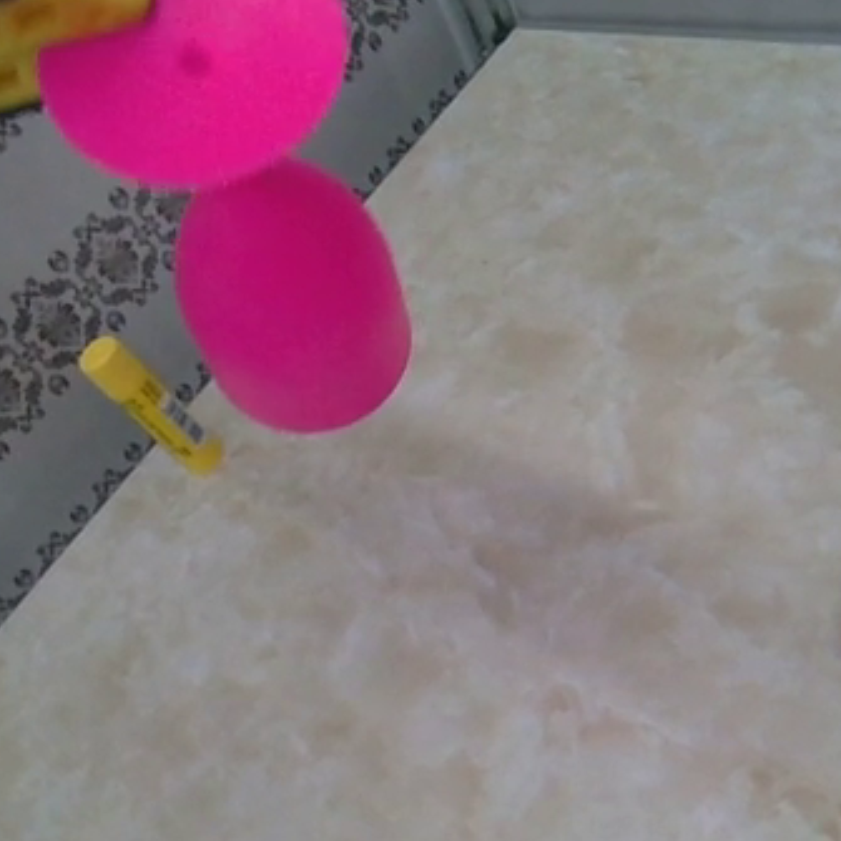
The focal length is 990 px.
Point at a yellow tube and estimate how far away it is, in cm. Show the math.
Location: (111, 365)
Endpoints: (89, 344), (214, 468)
Apparent span = sqrt((214 - 89)**2 + (468 - 344)**2) = 176 px
Real span ~ 10.6 cm
Depth = focal length * real span / apparent span = 990 * 10.6 / 176 = 59.6 cm
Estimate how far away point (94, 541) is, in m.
0.639
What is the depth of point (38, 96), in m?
0.254
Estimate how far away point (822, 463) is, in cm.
45.5
